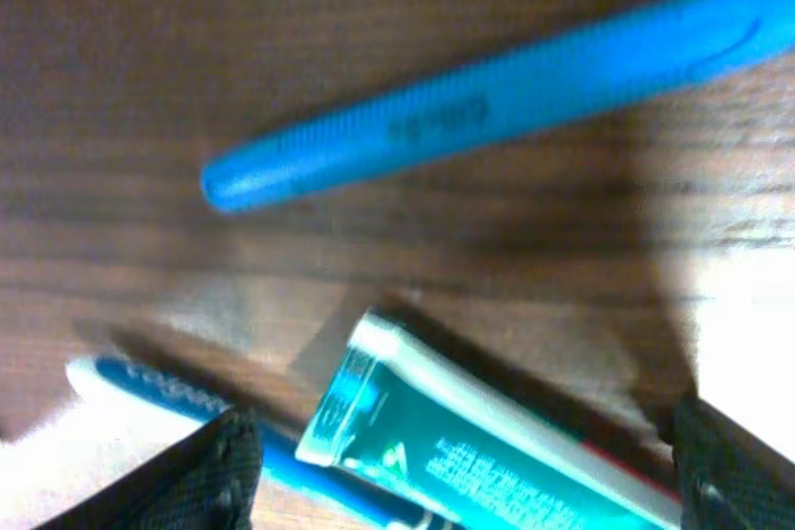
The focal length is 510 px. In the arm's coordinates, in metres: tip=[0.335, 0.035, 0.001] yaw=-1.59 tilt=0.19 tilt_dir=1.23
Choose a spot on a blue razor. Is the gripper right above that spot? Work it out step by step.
Blue razor: pixel (665, 47)
Going straight down, the gripper lands at: (448, 429)
Gap right in the image ~ 0.027 m
Gap up in the image ~ 0.067 m
Image right, in the arm's axes = (cos(yaw), sin(yaw)) = (cos(-1.59), sin(-1.59)) = (-0.019, -1.000)
Image up, in the arm's axes = (-sin(yaw), cos(yaw)) = (1.000, -0.019)
Move = gap right * image right + gap up * image up = 0.027 * (-0.019, -1.000) + 0.067 * (1.000, -0.019) = (0.066, -0.028) m
Target = tip + move = (0.335, 0.035) + (0.066, -0.028) = (0.401, 0.007) m
Length of the move = sqrt(0.066**2 + (-0.028)**2) = 0.072 m
Lined up (within 0.02 m)? 0.072 >= 0.02, so no
